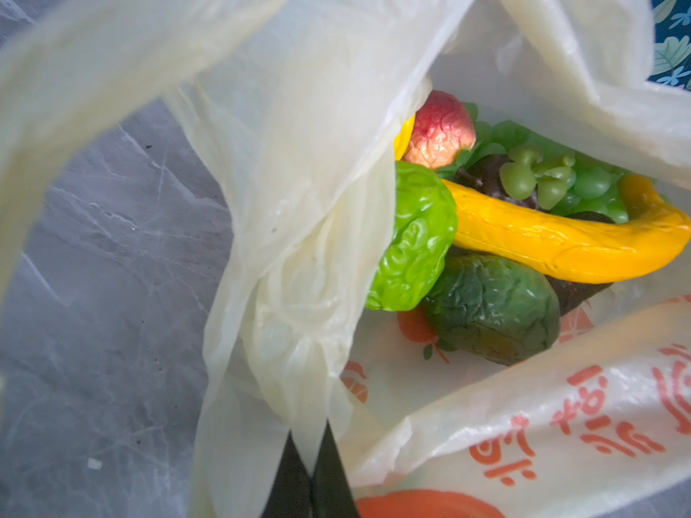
- What's the distance between the dark avocado at pixel column 493, row 309 and the spot at column 650, row 276? Reply in plain English.
- That's roughly 11.6 cm.
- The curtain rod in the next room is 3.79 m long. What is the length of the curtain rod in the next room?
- 3.79 m
- From where this photo was taken, how far away is the dark avocado at pixel column 493, row 309? Reply in plain English.
- The camera is 14.7 cm from the dark avocado at pixel column 493, row 309.
- am i right that the spot at column 511, row 311 is further from camera than the spot at column 132, row 378
- Yes
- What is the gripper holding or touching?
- The dark gripper tips appear to be pinching the edge of the whitish plastic bag.
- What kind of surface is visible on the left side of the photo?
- A grey, marble-like surface
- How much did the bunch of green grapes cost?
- The photo doesn't show what the grapes cost, so I can't tell.
- Checking: how far is the spot at column 322, row 432 from my camera right now? Reply in plain English.
- 7.4 cm from the camera.
